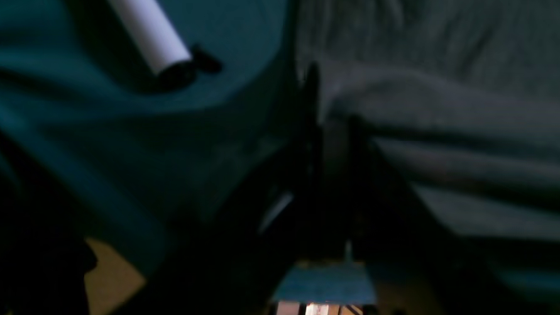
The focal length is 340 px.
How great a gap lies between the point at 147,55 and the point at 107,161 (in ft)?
0.17

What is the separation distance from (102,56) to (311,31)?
96mm

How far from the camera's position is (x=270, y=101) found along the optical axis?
0.17 metres

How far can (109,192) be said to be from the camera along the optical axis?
0.16m

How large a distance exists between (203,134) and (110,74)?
0.05 meters

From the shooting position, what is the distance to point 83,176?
162mm

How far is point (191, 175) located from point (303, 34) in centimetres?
8.8

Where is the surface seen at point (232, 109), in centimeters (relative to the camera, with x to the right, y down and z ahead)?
(-2.2, -2.3, 17.2)

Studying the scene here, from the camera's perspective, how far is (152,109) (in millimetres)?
169

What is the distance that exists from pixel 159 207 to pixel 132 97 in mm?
52

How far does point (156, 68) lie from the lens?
162 mm

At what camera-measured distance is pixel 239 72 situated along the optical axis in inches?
6.84

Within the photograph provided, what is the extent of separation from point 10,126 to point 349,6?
16.0 centimetres

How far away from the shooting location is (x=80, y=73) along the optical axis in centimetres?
16.7

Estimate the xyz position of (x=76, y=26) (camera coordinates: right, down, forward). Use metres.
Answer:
(-0.089, -0.058, 0.169)

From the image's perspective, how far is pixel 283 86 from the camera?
17.4 cm

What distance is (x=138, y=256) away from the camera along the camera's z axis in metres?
0.16

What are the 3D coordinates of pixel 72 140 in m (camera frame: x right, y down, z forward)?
(-0.089, -0.007, 0.165)
